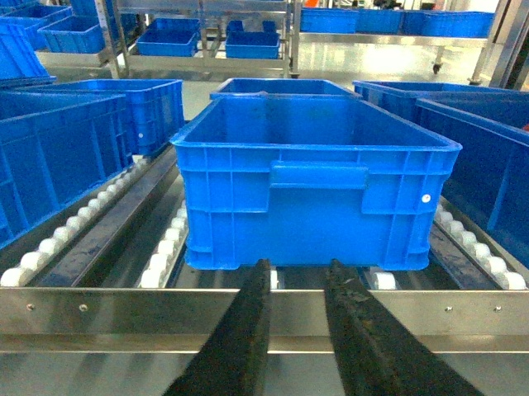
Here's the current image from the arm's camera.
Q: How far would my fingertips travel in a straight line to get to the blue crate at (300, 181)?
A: Looks like 25.6cm.
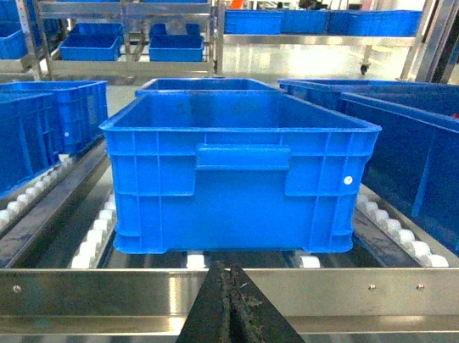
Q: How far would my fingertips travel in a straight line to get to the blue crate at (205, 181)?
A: Looks like 30.2cm.
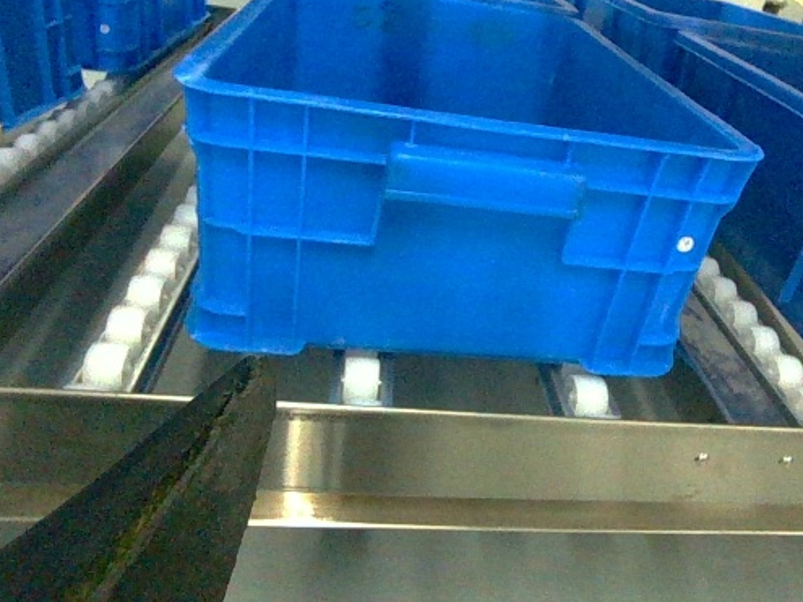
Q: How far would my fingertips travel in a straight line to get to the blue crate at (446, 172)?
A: Looks like 23.4cm.
